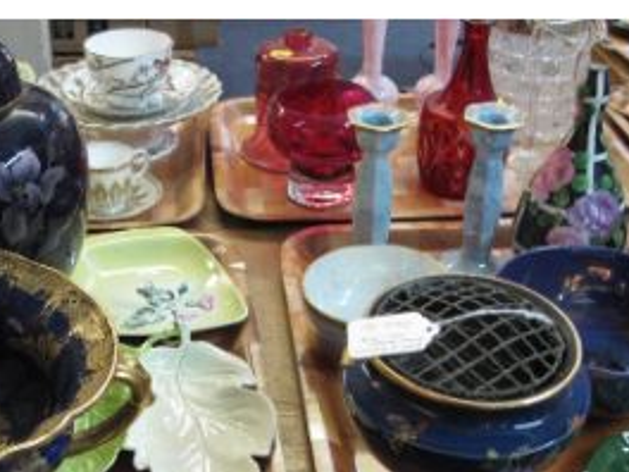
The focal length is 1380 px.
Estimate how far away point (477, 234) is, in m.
1.013
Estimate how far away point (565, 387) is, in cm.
74.9
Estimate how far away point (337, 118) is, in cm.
113.5
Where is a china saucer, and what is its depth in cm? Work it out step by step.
Pixel: (177, 96)
Opposite edges: (41, 87), (220, 94)
Apparent span = √((220 - 41)² + (94 - 87)²) = 179 px
True span ≈ 15.5 cm
Distance from the camera = focal length · true span / apparent span = 1380 · 15.5 / 179 = 119.5 cm
